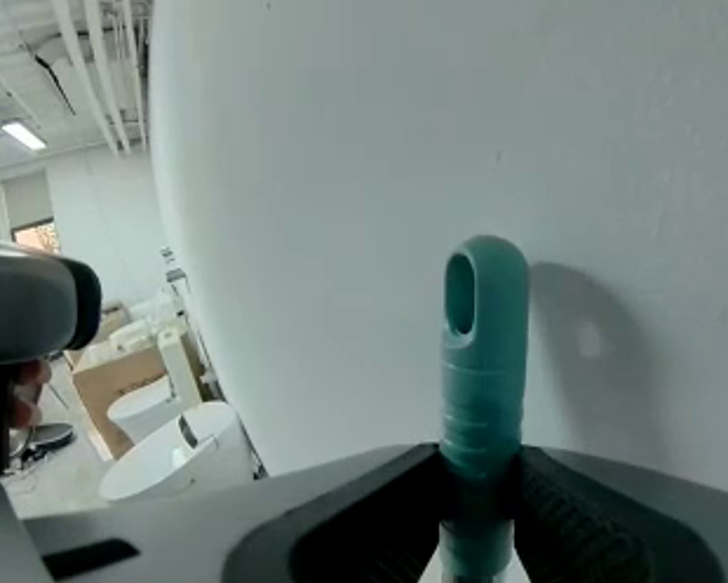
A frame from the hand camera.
### The teal grip located at (482, 334) and the spot at (393, 81): how much farther off is the second one?
Taking the teal grip located at (482, 334) as the reference, the spot at (393, 81) is farther away by 0.023 meters.

### Which of the spot at (219, 414) and the spot at (233, 109) is at the front, depth-wise?
Between the spot at (219, 414) and the spot at (233, 109), the lens is nearest to the spot at (233, 109).

### Going by depth from the camera, is the spot at (205, 24) the nearer one relative to the spot at (628, 287)? (yes/no)
No.

### What's the depth of the spot at (491, 478) in this frame?
The depth at the spot at (491, 478) is 0.095 meters.

### Could you estimate how far the spot at (266, 318) is from the camera?
The spot at (266, 318) sits 0.364 meters from the camera.

